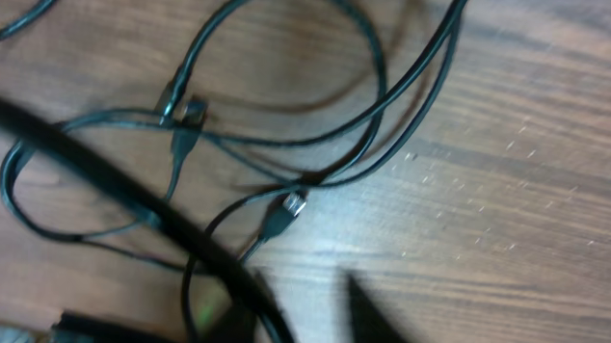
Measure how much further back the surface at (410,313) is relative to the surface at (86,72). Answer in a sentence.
That's about 67 millimetres.
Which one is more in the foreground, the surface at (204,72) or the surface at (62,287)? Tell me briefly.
The surface at (204,72).
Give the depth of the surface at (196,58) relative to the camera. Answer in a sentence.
That's 173 millimetres.
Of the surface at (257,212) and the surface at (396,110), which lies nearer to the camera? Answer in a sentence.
Pretty sure it's the surface at (396,110).
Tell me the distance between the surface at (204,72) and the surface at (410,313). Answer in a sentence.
They're about 240 millimetres apart.
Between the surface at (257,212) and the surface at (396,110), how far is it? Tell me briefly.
Somewhere around 119 millimetres.
